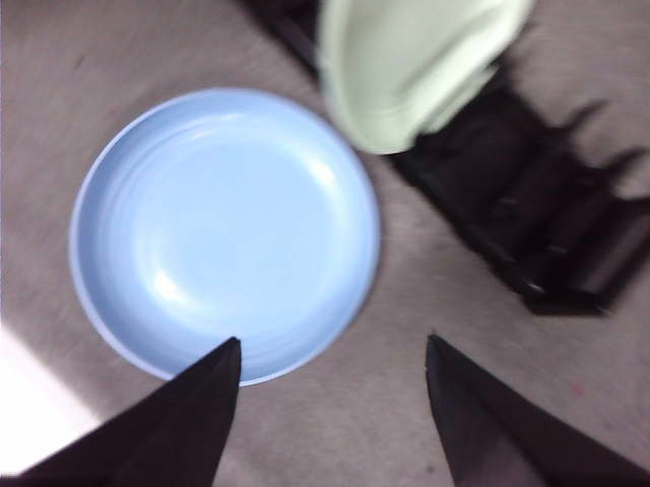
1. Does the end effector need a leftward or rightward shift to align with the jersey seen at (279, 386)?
Jersey not found
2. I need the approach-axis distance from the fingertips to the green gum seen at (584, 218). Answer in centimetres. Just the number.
Green gum not visible
